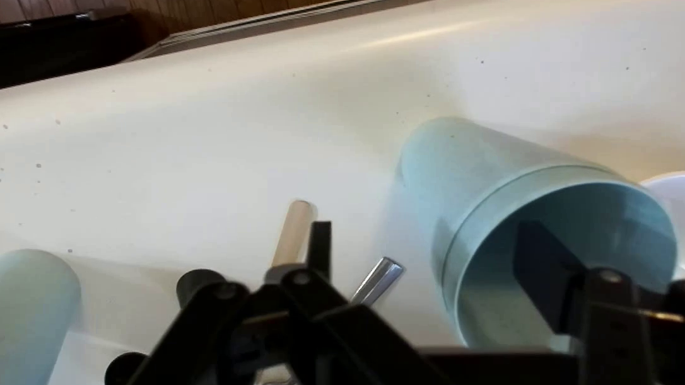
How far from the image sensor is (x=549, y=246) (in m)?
0.141

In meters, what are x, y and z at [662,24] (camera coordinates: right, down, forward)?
(0.208, -0.109, 0.301)

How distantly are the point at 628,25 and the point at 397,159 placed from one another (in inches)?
6.72

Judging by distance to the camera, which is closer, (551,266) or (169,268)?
(551,266)

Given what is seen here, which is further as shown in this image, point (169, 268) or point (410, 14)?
point (169, 268)

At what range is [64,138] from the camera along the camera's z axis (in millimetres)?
273

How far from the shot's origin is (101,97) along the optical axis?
269mm

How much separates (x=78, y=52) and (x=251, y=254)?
634 millimetres

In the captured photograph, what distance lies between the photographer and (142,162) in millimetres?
286

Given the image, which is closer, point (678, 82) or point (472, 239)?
point (472, 239)

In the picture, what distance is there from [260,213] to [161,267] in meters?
0.079

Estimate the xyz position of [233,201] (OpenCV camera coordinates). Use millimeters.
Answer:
(-73, 6, 308)

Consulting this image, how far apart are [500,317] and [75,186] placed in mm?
260

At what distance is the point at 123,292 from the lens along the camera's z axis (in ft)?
1.056

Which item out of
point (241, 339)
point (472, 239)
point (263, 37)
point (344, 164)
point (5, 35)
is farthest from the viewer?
point (5, 35)

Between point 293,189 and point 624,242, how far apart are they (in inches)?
7.58

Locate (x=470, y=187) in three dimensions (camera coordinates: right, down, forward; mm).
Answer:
(58, -2, 209)

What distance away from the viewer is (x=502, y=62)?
0.296 meters

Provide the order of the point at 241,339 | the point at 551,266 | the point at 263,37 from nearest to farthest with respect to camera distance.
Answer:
the point at 241,339
the point at 551,266
the point at 263,37

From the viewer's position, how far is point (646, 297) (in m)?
0.120

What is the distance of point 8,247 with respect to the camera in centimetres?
29.6

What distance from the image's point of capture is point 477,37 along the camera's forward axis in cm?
28.7

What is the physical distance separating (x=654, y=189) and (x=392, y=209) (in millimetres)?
179
